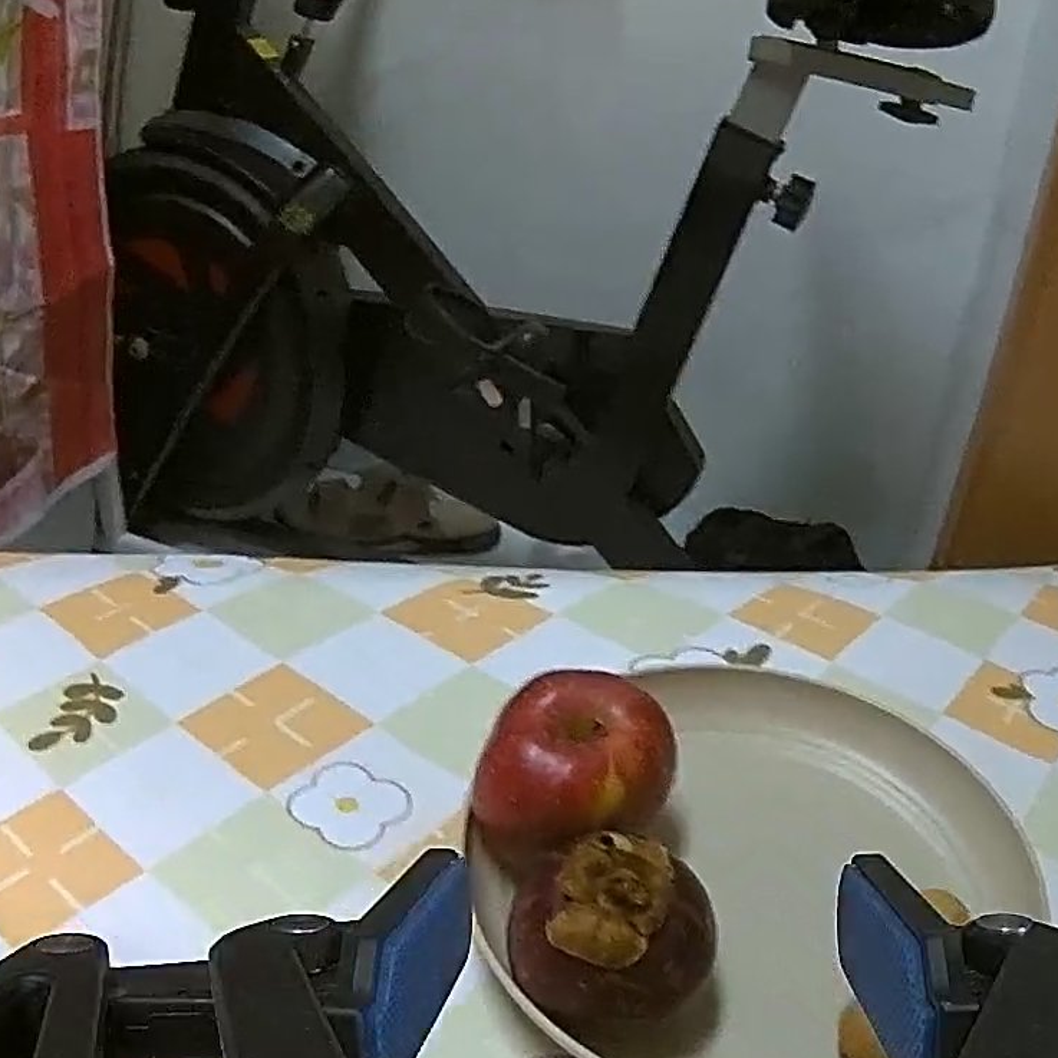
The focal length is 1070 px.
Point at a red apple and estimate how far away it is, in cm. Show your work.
Location: (574, 760)
Endpoints: (472, 799), (669, 721)
Apparent size = √((669 - 472)² + (799 - 721)²) = 212 px
Actual size ≈ 6.1 cm
Distance from the camera = focal length × actual size / apparent size = 1070 × 6.1 / 212 = 30.8 cm
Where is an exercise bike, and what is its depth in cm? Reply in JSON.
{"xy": [442, 323], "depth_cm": 99.4}
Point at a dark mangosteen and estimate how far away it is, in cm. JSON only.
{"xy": [613, 930], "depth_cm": 24.8}
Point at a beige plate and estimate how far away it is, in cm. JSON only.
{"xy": [857, 798], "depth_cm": 36.3}
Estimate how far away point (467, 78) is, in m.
1.135
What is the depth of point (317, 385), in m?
1.041
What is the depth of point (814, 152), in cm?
105.9
